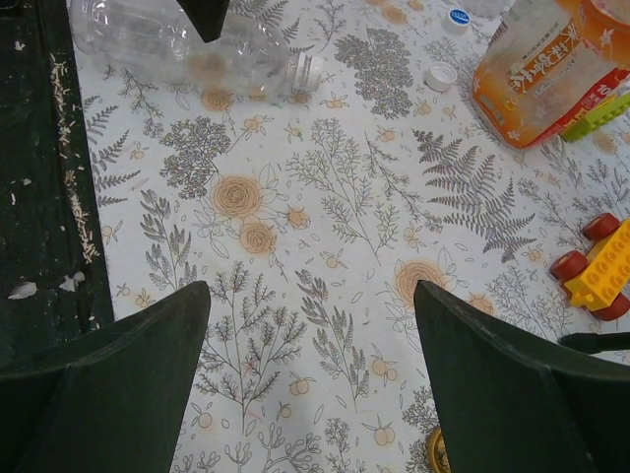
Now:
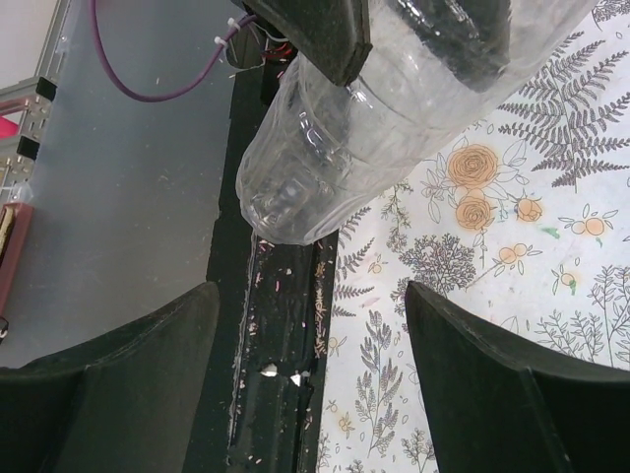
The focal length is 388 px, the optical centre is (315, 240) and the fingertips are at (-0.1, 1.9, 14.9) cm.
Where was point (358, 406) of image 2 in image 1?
[154, 278]
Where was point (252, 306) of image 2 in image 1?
out of view
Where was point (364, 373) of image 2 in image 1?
[152, 247]
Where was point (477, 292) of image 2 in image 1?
[236, 153]
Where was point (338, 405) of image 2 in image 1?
[130, 287]
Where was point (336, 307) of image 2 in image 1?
[101, 198]
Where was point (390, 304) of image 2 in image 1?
[161, 180]
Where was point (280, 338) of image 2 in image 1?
[31, 252]
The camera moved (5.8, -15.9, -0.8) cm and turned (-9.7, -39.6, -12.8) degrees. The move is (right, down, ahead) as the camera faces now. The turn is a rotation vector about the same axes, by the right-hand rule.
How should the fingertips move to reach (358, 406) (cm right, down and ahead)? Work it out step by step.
Match in image 1: (154, 278)
Lens distortion: small
With the camera's turn undone = (154, 278) rotated by (9.7, 39.6, 12.8) degrees = (436, 205)
Parallax in y = 205 − 406 = -201 px
Pixels from centre = 205 − 240 = -35 px
Depth = (focal length × move down − pixels from centre × move ahead) ÷ parallax = (388 × (-15.9) − (-35) × (-0.8)) ÷ (-201) = (-6169.2 − 28) ÷ (-201) = -6197.2 ÷ (-201) = 30.8 cm
Right of the camera = (x − centre x) × depth ÷ focal length = (358 − 315) × 30.8 ÷ 388 = 3.4 cm
Down from the camera = (y − centre y) × depth ÷ focal length = (406 − 240) × 30.8 ÷ 388 = 13.2 cm
From the fingertips = (right, down, depth) − fingertips = (3.4, 13.2, 30.8) − (-0.1, 1.9, 14.9) = (3.5, 11.3, 15.9) cm
If I closed now, would that point be between the fingertips? no
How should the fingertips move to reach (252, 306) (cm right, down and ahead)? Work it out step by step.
Match in image 1: out of view, so can't triangulate
Estimated depth ≈ 37.5 cm
Right of the camera = (x − centre x) × depth ÷ focal length = (252 − 315) × 37.5 ÷ 388 = -6.1 cm
Down from the camera = (y − centre y) × depth ÷ focal length = (306 − 240) × 37.5 ÷ 388 = 6.4 cm
From the fingertips = (right, down, depth) − fingertips = (-6.1, 6.4, 37.5) − (-0.1, 1.9, 14.9) = (-6.0, 4.5, 22.6) cm
If I closed now, would that point be between the fingertips? no
